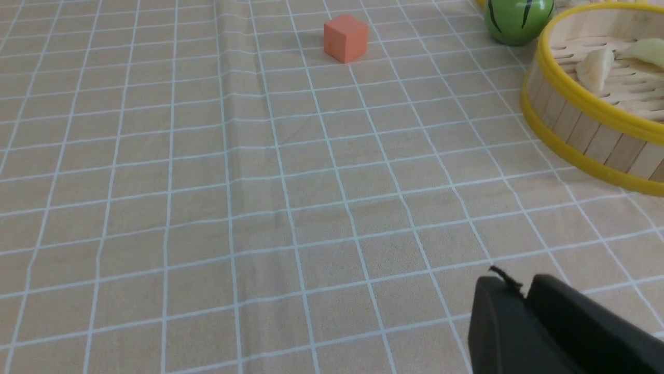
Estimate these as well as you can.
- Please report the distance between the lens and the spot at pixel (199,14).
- 0.600m or so.
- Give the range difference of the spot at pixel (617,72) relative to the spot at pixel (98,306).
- by 0.150m
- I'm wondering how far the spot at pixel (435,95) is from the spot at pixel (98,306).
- It's about 0.364m.
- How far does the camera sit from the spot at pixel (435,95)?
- I'd estimate 0.492m.
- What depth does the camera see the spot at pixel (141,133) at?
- It's 0.448m away.
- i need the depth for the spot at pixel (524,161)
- It's roughly 0.427m from the lens.
